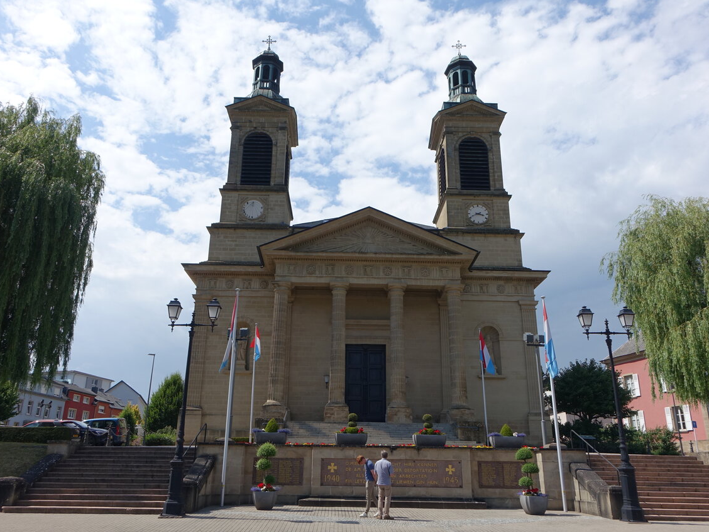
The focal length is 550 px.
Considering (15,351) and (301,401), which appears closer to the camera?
(15,351)

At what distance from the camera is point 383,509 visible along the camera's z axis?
13755mm

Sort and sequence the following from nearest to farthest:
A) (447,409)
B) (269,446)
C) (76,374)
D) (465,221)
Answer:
(269,446) → (447,409) → (465,221) → (76,374)

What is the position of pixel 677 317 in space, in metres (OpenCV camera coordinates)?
(12.22, 1.94, 20.75)

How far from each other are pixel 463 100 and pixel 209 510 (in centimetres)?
2959

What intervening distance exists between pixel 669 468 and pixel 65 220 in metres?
23.5

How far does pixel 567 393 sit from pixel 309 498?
2287 cm

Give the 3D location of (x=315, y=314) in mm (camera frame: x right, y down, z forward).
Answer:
(-2055, 2592, 29005)

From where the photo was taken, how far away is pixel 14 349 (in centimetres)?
1875

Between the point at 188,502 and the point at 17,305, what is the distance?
1013cm

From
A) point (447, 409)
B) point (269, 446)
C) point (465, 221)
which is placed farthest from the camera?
point (465, 221)

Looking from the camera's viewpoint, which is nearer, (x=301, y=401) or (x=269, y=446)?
(x=269, y=446)

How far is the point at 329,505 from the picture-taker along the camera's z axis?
1633 centimetres

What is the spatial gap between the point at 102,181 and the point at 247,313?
9.54 metres

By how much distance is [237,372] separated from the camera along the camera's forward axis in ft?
90.3

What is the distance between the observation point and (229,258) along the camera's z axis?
30.7m

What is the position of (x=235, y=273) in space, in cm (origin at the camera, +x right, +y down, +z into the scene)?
(-638, 42, 2923)

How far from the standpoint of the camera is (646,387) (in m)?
39.8

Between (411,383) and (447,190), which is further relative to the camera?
(447,190)

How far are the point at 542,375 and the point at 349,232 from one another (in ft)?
44.6

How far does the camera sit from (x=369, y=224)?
93.9ft

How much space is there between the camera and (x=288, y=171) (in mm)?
36671

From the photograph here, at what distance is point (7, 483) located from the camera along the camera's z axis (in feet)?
49.4
